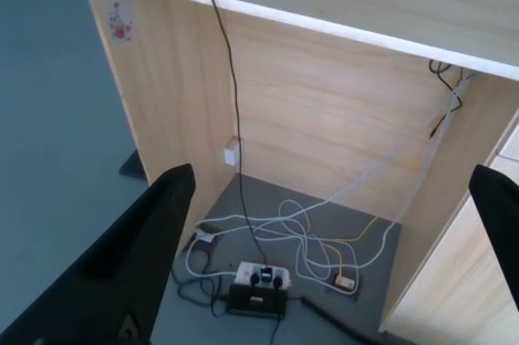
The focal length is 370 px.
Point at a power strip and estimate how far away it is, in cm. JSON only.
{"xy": [247, 274], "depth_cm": 125.4}
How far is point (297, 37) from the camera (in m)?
1.058
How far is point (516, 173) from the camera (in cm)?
62.1
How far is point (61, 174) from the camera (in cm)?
152.1
